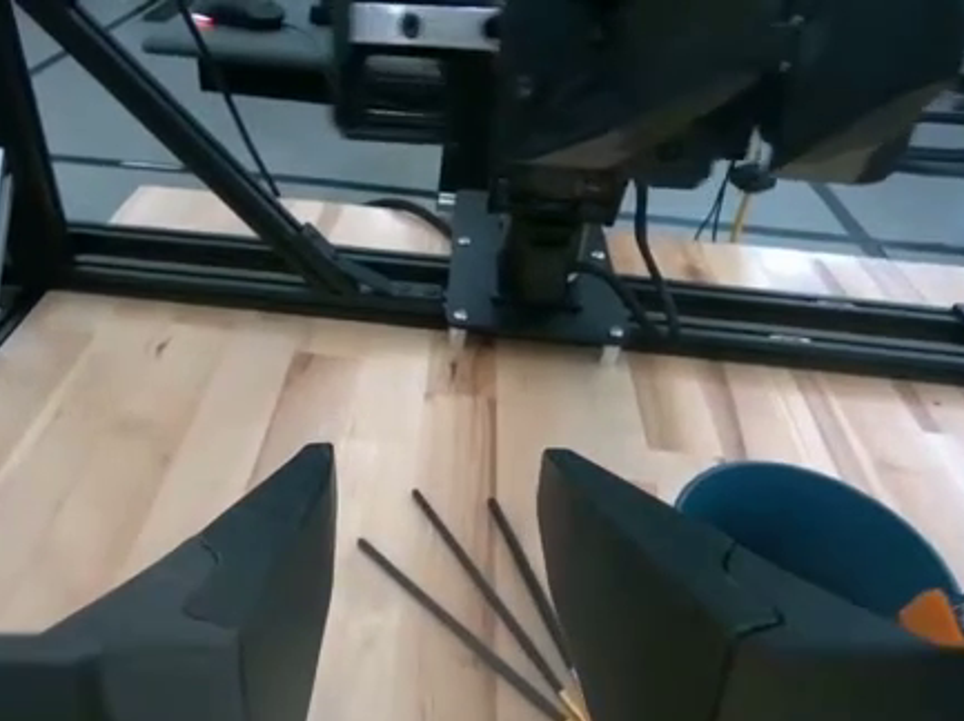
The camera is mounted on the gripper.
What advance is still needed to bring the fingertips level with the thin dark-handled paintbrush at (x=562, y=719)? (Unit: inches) 5.7 inches
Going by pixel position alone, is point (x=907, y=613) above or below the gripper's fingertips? Below
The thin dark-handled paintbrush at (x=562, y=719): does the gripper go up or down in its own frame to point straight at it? Down
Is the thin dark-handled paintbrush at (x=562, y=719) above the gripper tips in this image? No
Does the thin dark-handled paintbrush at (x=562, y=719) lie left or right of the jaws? Right
